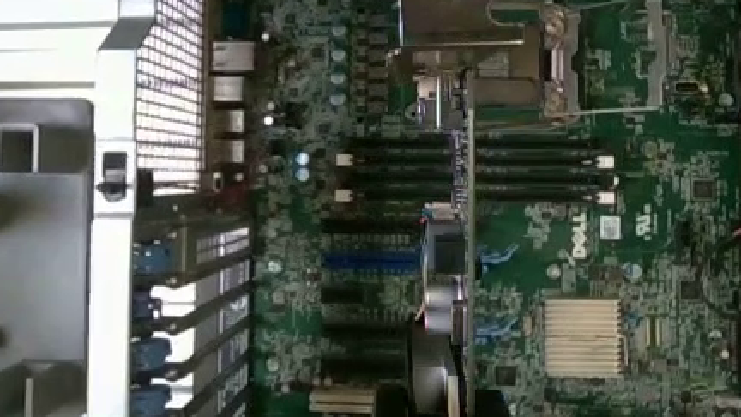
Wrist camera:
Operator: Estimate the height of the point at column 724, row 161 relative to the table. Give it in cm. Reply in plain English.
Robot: The point at column 724, row 161 is 0.0 centimetres above the table.
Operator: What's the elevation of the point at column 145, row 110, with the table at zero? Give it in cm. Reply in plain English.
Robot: Measured up from the table, the point at column 145, row 110 is at 15.4 centimetres.
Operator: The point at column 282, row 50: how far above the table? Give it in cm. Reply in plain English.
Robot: Relative to the table, the height of the point at column 282, row 50 is 1.5 centimetres.
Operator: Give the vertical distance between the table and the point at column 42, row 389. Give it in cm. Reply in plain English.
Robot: Measured up from the table, the point at column 42, row 389 is at 2.9 centimetres.
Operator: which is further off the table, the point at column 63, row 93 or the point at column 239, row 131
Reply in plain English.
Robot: The one that's higher is the point at column 239, row 131.
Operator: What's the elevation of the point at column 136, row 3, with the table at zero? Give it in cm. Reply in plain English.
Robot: Relative to the table, the height of the point at column 136, row 3 is 15.1 centimetres.
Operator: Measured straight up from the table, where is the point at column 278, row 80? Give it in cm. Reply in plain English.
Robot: The point at column 278, row 80 is 1.6 centimetres above the table.
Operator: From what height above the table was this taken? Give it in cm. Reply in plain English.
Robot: The camera is 41.4 centimetres above the table.
